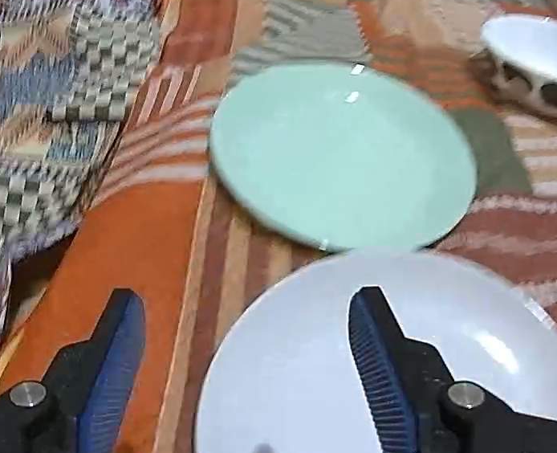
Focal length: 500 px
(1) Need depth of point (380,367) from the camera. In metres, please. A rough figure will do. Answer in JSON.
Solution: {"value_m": 0.10}
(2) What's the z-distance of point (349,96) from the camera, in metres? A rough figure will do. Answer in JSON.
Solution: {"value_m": 0.38}
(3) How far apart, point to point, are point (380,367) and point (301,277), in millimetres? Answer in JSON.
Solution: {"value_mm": 155}
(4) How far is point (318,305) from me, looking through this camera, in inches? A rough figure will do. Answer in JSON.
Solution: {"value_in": 10}
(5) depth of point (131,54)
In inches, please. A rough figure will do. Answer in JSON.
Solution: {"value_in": 19}
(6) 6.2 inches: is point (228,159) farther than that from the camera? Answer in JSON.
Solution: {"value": true}
